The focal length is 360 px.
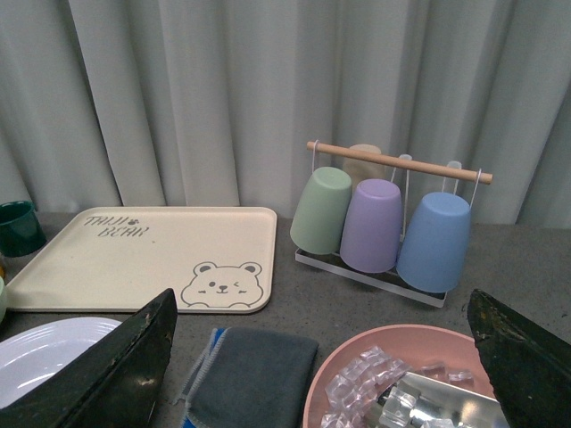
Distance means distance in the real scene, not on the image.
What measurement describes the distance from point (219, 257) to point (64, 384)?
0.528 metres

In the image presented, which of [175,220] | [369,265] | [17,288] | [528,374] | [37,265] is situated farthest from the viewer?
[175,220]

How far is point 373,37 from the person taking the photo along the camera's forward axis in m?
0.534

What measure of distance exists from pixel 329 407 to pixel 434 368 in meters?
0.104

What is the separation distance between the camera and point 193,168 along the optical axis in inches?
25.46

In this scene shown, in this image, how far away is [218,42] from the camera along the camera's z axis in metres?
0.541

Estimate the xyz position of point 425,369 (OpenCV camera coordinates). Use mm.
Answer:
(129, 140, 326)

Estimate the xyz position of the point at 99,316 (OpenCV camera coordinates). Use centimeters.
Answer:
(-25.6, 13.4, 48.4)

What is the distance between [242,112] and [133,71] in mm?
183

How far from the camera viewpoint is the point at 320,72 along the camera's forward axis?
56.0 centimetres

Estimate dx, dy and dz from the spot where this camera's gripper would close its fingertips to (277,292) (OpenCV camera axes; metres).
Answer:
(-0.019, 0.086, 0.418)

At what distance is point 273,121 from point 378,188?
0.813 feet

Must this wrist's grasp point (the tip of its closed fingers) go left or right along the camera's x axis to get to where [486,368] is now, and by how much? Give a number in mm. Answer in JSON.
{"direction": "right", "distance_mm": 45}

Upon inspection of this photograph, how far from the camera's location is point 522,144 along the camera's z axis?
0.605 meters

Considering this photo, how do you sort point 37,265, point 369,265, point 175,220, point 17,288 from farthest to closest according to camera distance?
point 175,220
point 37,265
point 17,288
point 369,265

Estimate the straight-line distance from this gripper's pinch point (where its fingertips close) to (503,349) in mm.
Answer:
49

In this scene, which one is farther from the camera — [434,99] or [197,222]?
[197,222]

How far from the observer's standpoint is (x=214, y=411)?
1.116 feet

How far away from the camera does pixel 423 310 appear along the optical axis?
0.487 m

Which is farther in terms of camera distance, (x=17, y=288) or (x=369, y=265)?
(x=17, y=288)

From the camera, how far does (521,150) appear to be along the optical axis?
2.003 ft

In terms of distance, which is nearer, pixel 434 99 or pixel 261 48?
pixel 261 48

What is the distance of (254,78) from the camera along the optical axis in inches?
22.51

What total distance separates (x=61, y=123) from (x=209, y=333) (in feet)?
1.468

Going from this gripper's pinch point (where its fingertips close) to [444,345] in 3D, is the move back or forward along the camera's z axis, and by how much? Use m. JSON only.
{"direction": "forward", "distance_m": 0.229}

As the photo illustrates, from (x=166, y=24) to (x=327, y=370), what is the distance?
503mm

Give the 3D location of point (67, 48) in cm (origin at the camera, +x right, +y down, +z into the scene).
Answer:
(-33.9, -26.4, 54.7)
